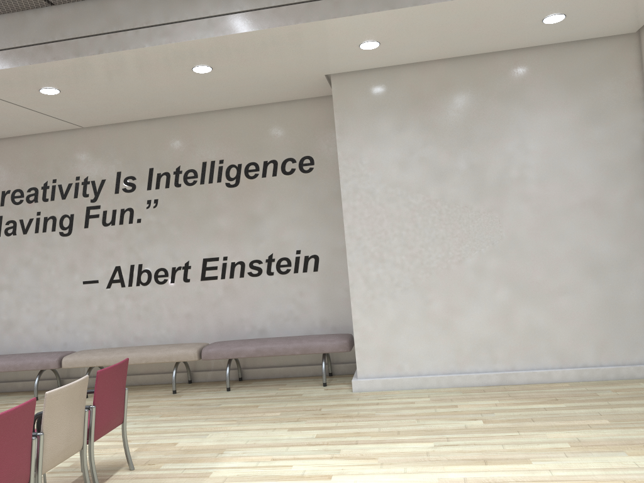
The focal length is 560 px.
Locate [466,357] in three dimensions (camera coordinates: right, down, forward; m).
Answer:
(1.55, 1.24, 5.98)

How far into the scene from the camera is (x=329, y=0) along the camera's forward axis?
4638 millimetres

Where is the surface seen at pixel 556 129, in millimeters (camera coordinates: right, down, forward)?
(2445, -1177, 5821)

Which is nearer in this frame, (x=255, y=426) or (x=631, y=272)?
(x=255, y=426)

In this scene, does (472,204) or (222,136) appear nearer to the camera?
(472,204)

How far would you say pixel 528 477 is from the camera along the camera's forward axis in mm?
3659

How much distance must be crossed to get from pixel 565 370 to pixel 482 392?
3.00ft

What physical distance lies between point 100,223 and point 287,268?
2.65m

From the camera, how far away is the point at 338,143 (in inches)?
243

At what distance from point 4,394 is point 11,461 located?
5.22 m

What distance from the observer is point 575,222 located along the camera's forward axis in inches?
228

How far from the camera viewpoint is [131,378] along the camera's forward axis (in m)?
7.43

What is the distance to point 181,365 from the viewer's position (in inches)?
291

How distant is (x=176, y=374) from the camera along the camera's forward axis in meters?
7.33

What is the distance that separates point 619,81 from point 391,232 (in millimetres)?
2786

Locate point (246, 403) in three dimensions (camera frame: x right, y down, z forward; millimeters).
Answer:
(-815, 1750, 6047)

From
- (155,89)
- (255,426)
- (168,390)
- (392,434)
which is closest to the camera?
(392,434)

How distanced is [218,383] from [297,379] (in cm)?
103

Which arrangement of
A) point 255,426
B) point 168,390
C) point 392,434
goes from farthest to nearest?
point 168,390 > point 255,426 > point 392,434

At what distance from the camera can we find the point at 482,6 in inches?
183

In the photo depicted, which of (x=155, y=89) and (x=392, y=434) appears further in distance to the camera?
(x=155, y=89)

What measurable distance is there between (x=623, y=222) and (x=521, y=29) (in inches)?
87.5

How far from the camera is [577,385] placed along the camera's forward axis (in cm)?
563
